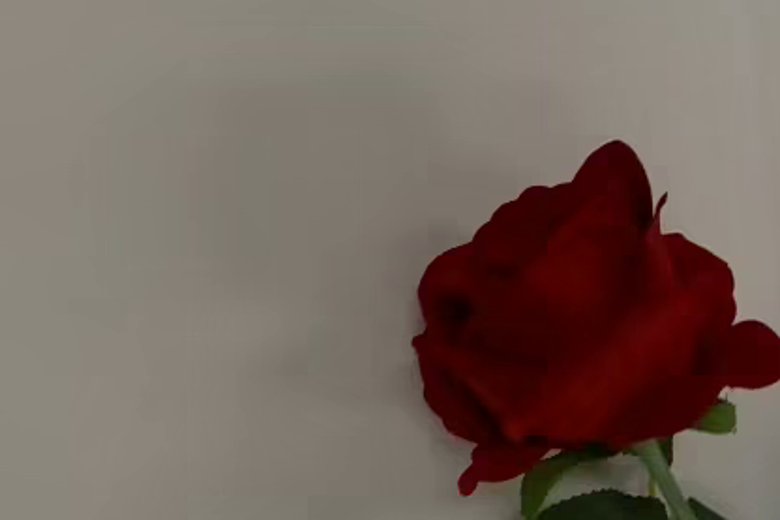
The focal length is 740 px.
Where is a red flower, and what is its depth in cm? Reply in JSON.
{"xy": [580, 312], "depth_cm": 15.8}
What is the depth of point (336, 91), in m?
0.221
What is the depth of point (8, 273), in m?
0.186
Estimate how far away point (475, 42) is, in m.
0.239
